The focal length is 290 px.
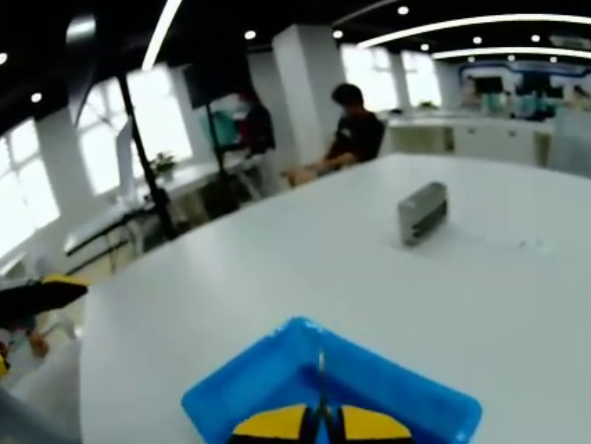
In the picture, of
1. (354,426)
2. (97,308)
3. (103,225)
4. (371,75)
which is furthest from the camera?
(371,75)

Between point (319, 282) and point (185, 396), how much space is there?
23.9 cm

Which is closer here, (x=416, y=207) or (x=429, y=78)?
(x=416, y=207)

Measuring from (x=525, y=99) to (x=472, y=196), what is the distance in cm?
501.0

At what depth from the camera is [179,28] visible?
9.613ft

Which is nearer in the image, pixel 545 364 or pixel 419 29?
pixel 545 364

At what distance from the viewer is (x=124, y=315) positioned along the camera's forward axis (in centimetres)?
41.6

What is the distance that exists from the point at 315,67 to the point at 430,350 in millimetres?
3969

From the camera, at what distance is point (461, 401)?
122 mm

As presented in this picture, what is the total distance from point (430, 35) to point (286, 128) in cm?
358.1

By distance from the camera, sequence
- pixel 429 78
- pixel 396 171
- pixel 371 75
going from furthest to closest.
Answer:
pixel 429 78
pixel 371 75
pixel 396 171

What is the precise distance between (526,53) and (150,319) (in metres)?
6.641

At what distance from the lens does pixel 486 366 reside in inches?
7.30

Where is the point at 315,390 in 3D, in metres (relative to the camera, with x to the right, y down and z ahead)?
(0.015, 0.138, 0.213)

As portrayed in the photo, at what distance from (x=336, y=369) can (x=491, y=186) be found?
61.0 centimetres

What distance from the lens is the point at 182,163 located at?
13.349 feet

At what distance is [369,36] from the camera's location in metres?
4.556

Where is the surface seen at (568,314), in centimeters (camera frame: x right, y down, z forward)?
(28.2, 8.5, 19.5)

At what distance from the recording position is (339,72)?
12.312 feet

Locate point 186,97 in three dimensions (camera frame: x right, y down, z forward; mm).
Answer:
(-1626, -1877, 3898)

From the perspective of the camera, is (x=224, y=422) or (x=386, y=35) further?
(x=386, y=35)

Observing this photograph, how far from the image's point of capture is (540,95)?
329.1 cm

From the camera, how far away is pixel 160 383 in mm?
258
